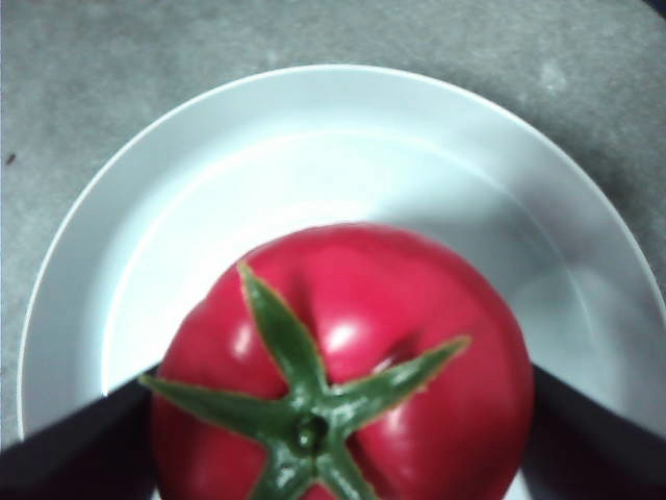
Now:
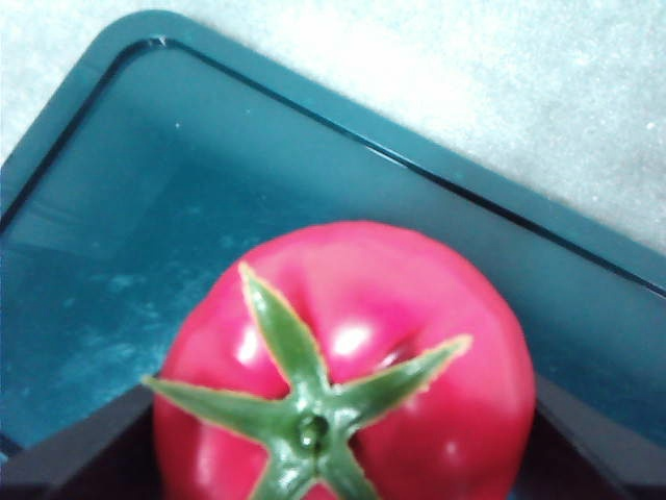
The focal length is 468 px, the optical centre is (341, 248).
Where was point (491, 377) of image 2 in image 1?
moved
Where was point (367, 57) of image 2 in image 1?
out of view
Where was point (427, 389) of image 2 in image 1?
moved
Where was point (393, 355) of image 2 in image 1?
moved
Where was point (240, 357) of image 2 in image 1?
moved
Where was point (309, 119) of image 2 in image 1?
out of view
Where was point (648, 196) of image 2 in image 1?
out of view
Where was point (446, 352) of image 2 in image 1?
moved
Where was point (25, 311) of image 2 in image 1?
out of view
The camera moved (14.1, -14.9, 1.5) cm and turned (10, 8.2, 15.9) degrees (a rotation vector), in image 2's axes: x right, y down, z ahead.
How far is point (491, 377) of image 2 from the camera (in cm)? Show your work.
In image 1: it moved, so can't triangulate
Estimated depth ≈ 7.8 cm
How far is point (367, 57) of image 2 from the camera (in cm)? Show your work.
In image 1: out of view, so can't triangulate
Estimated depth ≈ 16.5 cm
